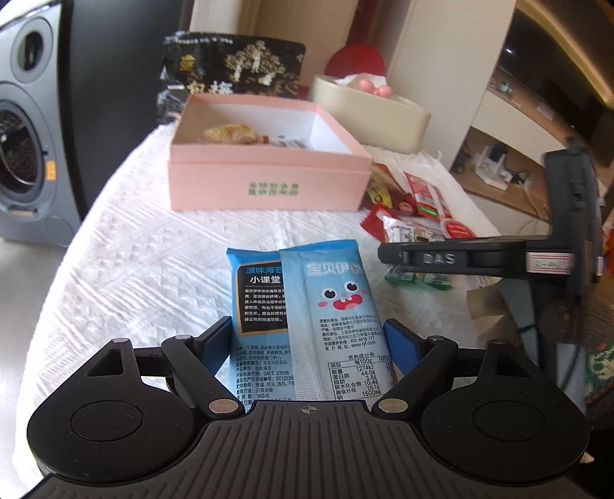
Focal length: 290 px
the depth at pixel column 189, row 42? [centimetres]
The distance between the lens and pixel column 189, row 42 is 33.5 cm.
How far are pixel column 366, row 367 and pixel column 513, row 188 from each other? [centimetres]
The segment joining pixel column 366, row 367 and pixel column 513, row 188 has a length of 203.7 cm.
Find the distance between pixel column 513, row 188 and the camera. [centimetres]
Along the camera's viewing axis, pixel column 513, row 188 is 154.9 cm out.
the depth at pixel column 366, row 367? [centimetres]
Pixel column 366, row 367 sits 12.4 cm from the camera.
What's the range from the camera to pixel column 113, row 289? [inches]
The camera is separated from pixel column 113, row 289 by 6.9 in.
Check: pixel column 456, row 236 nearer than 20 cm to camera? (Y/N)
N
